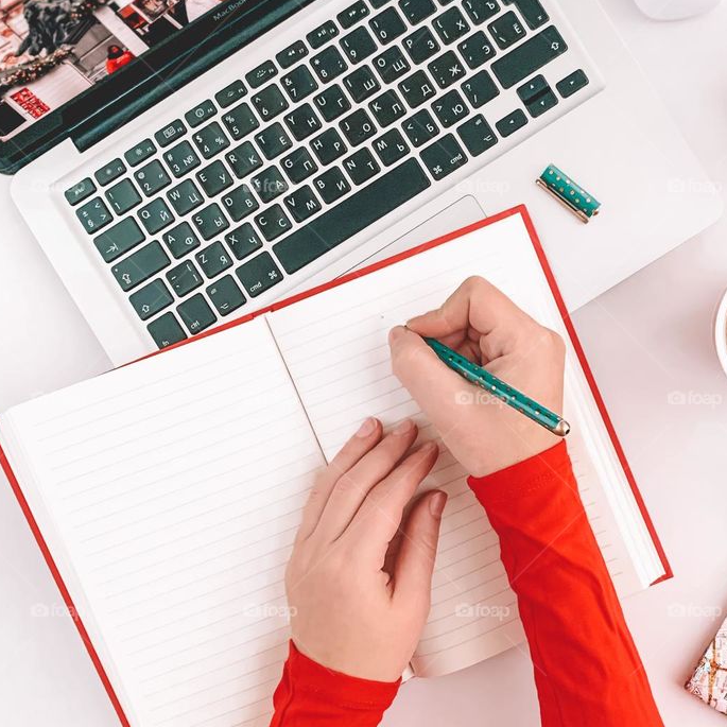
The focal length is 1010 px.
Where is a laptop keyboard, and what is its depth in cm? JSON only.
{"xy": [325, 138], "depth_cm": 53.2}
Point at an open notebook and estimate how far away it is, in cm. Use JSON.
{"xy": [242, 475], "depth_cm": 52.4}
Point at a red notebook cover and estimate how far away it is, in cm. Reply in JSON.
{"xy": [261, 313], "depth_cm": 51.7}
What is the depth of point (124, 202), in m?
0.54
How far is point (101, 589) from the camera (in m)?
0.52
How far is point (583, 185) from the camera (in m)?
0.53
